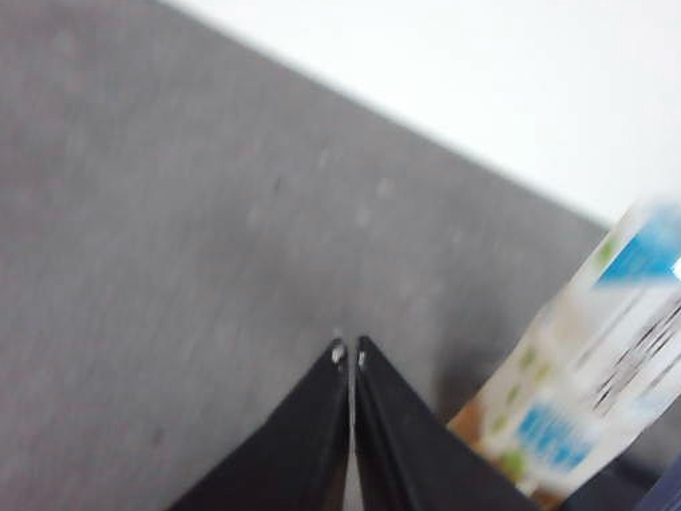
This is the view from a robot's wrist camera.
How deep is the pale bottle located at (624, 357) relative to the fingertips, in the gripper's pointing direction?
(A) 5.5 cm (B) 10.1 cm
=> (B)
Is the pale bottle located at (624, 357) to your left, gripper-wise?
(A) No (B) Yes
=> (A)
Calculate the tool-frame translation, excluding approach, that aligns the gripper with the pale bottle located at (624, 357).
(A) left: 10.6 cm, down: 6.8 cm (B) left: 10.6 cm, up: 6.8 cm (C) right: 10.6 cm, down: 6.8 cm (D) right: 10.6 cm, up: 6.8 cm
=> (C)
